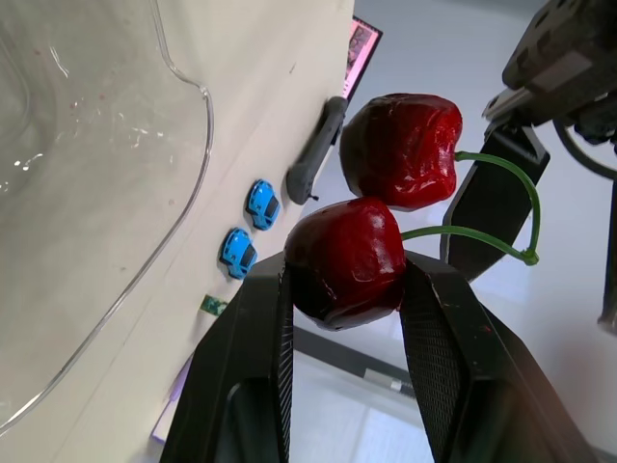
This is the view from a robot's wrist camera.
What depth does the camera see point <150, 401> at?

397 mm

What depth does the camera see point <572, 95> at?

124 mm

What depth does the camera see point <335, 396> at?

784 mm

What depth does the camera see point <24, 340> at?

200 mm

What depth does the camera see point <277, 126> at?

480 mm

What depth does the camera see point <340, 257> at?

85 mm

